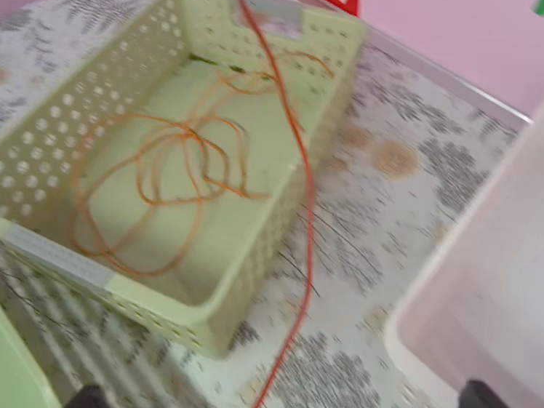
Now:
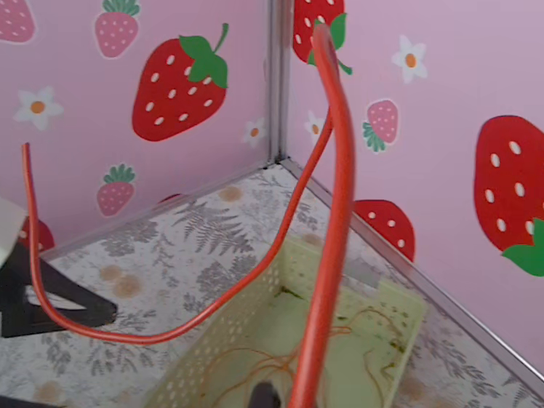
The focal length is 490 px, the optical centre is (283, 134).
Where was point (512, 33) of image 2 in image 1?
out of view
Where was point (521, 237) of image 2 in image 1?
out of view
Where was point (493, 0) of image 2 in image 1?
out of view
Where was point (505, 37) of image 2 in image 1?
out of view
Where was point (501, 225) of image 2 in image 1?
out of view
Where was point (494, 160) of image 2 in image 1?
out of view
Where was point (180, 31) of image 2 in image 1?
out of view
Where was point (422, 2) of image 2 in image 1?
out of view
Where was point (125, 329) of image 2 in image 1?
out of view
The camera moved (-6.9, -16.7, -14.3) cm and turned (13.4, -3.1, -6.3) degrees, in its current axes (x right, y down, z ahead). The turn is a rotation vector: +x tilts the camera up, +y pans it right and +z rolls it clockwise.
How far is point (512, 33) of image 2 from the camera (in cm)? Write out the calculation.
Match in image 1: out of view, so can't triangulate
Depth ≈ 53.5 cm
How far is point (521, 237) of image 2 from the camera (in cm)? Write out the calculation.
Match in image 1: out of view, so can't triangulate
Depth ≈ 59.4 cm
